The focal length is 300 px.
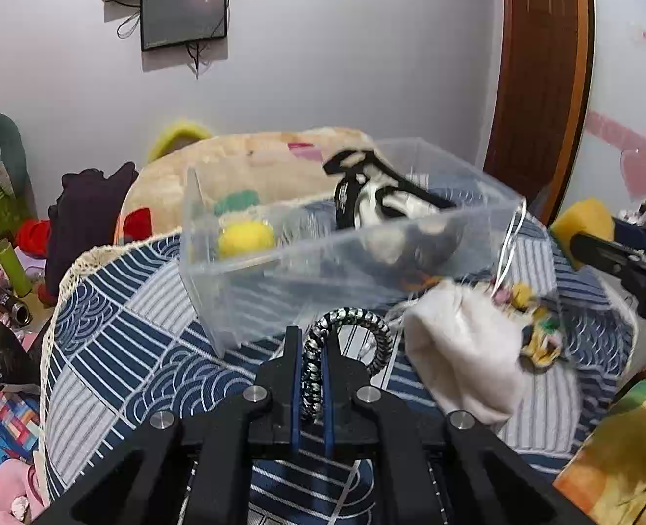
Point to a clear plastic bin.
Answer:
[264, 266]

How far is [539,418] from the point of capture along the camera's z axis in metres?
0.136

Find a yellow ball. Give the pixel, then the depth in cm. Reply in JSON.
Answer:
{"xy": [245, 238], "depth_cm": 22.4}

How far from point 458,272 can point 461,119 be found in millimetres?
2140

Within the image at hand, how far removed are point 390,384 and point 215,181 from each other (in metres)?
0.233

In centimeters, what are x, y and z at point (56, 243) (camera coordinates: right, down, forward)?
(-59.4, -4.1, 47.6)

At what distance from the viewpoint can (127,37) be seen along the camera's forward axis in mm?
855

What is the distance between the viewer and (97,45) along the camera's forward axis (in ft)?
2.631

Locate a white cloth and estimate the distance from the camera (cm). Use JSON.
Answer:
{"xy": [460, 355], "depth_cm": 13.5}

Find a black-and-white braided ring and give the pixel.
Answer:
[347,335]

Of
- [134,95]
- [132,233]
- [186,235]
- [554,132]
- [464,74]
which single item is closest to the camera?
[186,235]

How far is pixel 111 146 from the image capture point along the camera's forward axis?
3.718ft

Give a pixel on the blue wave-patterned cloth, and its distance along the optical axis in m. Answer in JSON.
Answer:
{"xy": [126, 335], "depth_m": 0.198}

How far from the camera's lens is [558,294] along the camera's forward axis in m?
0.220

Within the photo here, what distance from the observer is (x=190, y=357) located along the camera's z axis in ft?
0.613

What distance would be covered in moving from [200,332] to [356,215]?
16.0 centimetres

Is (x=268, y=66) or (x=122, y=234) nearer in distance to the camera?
(x=122, y=234)

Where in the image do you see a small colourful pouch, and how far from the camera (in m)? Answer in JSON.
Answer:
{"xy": [538, 335], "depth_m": 0.162}

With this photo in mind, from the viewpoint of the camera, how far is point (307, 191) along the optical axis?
0.324 m

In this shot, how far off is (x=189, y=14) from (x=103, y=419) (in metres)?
1.456

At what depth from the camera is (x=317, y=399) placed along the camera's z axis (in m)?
0.102

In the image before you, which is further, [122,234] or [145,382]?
[122,234]

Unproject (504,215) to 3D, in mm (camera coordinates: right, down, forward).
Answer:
(145, -37, 208)
